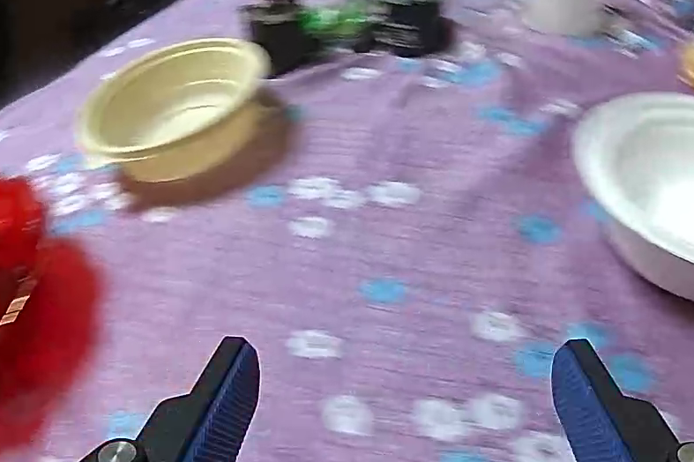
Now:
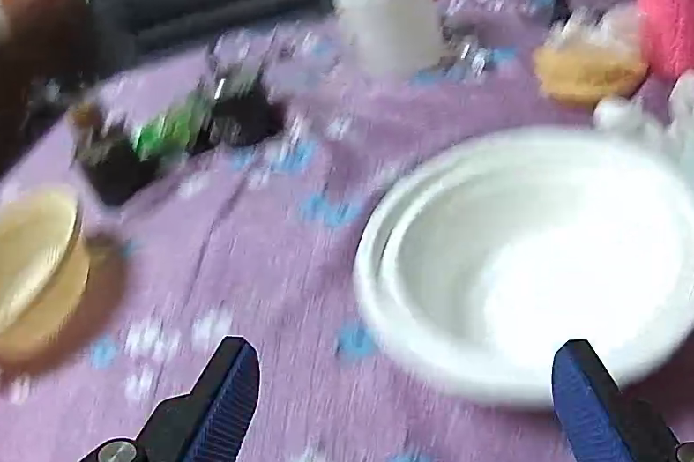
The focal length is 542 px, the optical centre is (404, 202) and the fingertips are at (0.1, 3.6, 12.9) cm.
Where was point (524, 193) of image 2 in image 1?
out of view
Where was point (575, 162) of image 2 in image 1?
out of view
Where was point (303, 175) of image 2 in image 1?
[485, 88]
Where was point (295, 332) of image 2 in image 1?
[481, 215]
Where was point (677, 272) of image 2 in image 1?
out of view
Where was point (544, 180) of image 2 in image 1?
out of view
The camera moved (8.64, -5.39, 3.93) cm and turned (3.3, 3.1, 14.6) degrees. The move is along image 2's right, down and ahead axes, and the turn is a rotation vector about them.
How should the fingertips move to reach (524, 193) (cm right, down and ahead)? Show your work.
In image 1: out of view, so can't triangulate
Estimated depth ≈ 26.6 cm
Right of the camera = (x - centre x) · depth / focal length = (524 - 404) · 26.6 / 542 = 5.9 cm
Down from the camera = (y - centre y) · depth / focal length = (193 - 202) · 26.6 / 542 = -0.4 cm
From the fingertips = (right, down, depth) - fingertips = (5.9, -0.4, 26.6) - (0.1, 3.6, 12.9) = (5.8, -4.0, 13.7) cm
Between the fingers? no
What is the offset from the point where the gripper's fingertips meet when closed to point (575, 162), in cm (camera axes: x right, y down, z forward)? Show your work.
In image 1: out of view, so can't triangulate
Estimated depth ≈ 25.8 cm
Right of the camera ≈ 8.5 cm
Down from the camera ≈ -2.0 cm
From the fingertips = (right, down, depth) - fingertips = (8.5, -2.0, 25.8) - (0.1, 3.6, 12.9) = (8.4, -5.6, 12.9) cm
Between the fingers? no
